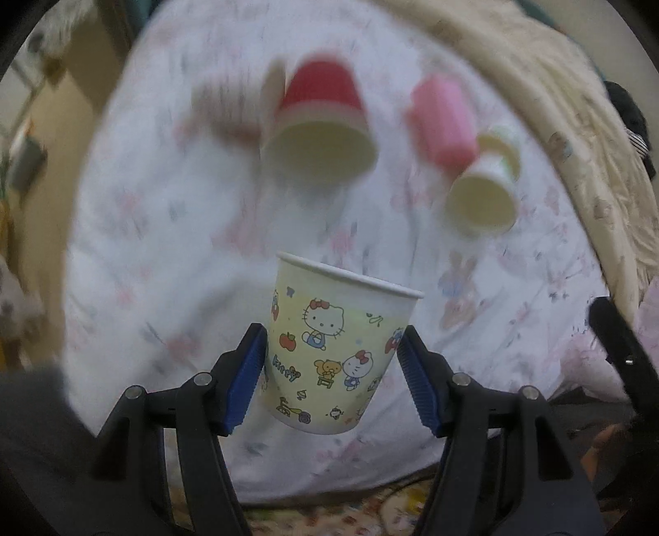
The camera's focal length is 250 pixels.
Estimate the camera's range to the spot at (215, 197). No need to be exact. Answer in a sentence.
I'd estimate 19 cm.
Depth reading at the spot at (409, 259)? No need to be exact. Tell me briefly.
Roughly 22 cm from the viewpoint.
How far is the spot at (403, 468) from me, looking through this camera? No need to be exact. Tell me briefly.
About 18 cm from the camera.
What's the z-distance of the spot at (261, 208) from the camera? No need to be exact. Tell me briefly.
20 cm from the camera.
